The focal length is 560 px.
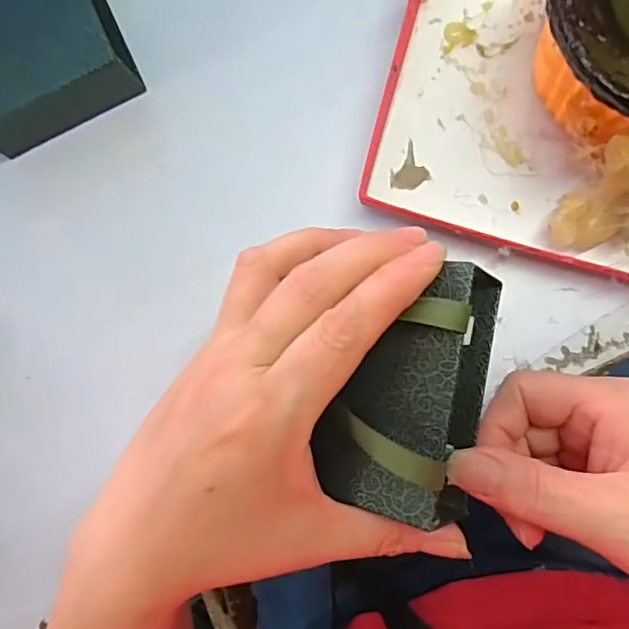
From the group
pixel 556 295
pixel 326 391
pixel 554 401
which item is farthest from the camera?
pixel 556 295

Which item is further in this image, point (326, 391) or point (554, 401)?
point (554, 401)

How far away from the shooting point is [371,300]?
0.18 meters

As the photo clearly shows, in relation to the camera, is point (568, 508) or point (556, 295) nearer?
point (568, 508)

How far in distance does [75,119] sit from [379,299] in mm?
223

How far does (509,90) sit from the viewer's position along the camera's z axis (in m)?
0.29

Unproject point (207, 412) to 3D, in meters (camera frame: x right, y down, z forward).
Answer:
(-0.036, 0.033, 0.192)

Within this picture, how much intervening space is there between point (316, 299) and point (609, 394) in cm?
11.2

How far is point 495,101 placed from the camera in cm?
29.2

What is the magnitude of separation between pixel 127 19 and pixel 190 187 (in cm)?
10.1

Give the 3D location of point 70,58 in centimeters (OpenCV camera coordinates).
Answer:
(-12.6, -13.3, 30.3)

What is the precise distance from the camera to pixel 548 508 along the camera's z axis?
7.49 inches

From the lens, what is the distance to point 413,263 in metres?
0.19

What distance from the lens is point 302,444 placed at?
18.7 cm

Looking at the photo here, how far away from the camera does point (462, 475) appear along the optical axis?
0.662 ft

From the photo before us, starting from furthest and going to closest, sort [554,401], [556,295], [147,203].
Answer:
[147,203], [556,295], [554,401]

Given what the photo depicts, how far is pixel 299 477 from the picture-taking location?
0.627 feet

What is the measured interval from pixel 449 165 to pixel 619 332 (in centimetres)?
12.5

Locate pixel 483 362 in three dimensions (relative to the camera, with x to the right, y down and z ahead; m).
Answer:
(0.067, 0.019, 0.216)

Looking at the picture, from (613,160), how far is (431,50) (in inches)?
4.50

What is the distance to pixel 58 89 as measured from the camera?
307 millimetres

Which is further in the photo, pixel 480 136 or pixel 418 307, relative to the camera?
pixel 480 136

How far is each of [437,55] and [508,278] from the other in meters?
0.12
